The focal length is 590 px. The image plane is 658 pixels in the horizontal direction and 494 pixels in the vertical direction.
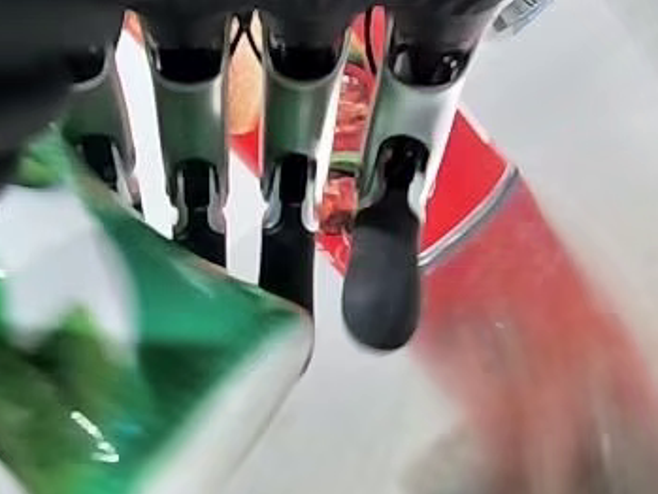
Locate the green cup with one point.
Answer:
(121, 378)

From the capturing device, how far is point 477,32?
109 millimetres

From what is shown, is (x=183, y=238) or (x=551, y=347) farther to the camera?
(x=551, y=347)

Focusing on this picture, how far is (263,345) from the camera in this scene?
8.6 cm

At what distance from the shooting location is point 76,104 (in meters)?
0.125

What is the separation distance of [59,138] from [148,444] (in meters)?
0.054

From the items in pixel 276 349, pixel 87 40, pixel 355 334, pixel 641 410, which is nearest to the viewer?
pixel 87 40

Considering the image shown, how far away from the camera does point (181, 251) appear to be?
0.094 m

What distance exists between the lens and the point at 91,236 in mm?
87

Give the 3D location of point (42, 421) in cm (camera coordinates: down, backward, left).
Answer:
(2.3, -7.4, 3.8)

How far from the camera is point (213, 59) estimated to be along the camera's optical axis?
4.85 inches

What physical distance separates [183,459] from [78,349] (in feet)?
0.070

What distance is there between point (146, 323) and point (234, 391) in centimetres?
1.6

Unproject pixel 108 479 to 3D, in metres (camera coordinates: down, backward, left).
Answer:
(0.030, -0.071, 0.028)

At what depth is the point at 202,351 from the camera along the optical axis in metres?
0.081

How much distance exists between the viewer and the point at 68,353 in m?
0.078

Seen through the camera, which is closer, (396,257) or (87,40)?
(87,40)
